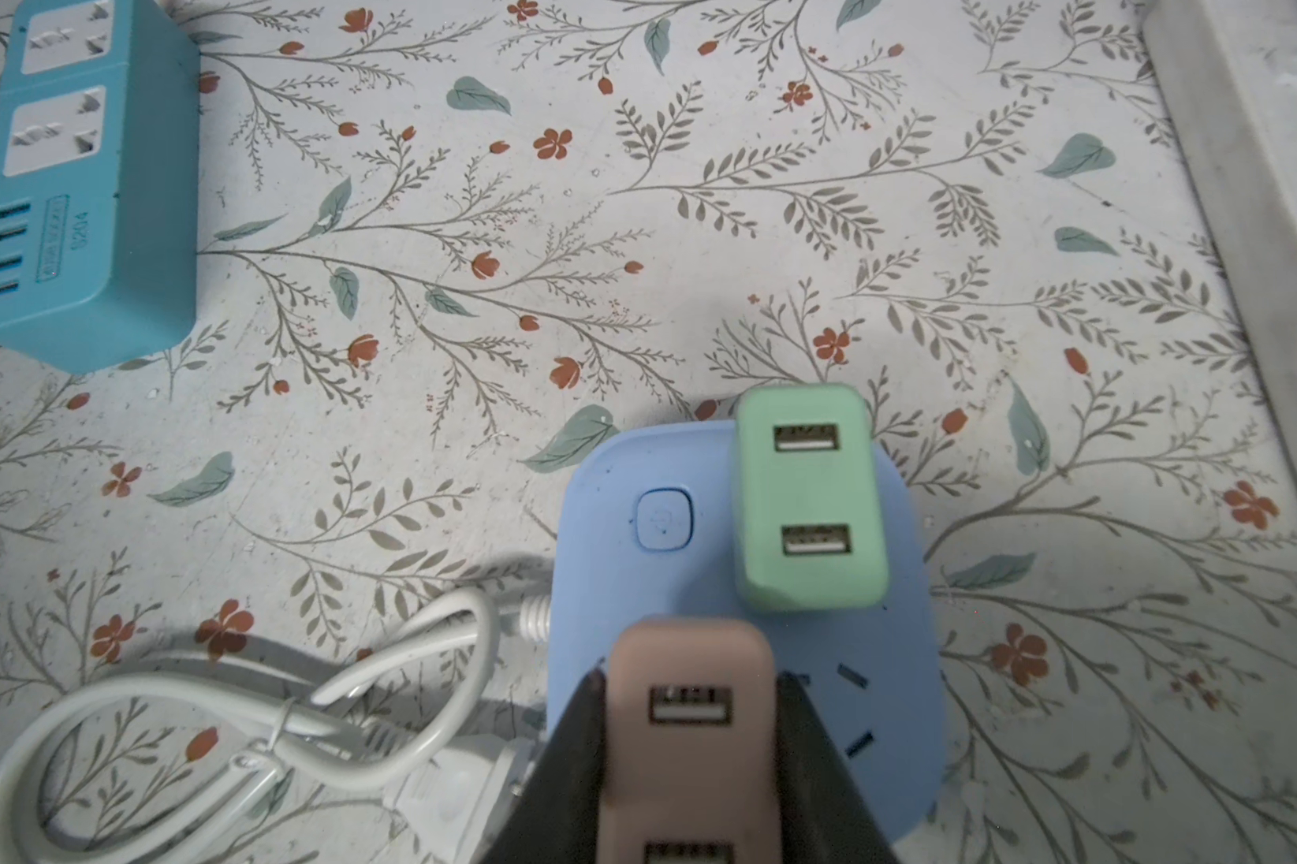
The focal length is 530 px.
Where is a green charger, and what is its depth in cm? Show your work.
Position in the image: (811, 547)
Edge pixels: (734, 500), (878, 495)
Size in pixels = √((878 − 734)² + (500 − 495)²) = 144 px
Physical size ≈ 2.7 cm
Depth = focal length × physical size / size in pixels = 530 × 2.7 / 144 = 9.9 cm
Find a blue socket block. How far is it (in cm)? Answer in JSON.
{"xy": [81, 255], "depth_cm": 17.9}
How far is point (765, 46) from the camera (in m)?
0.243
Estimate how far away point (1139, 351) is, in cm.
18.7
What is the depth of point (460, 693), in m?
0.145
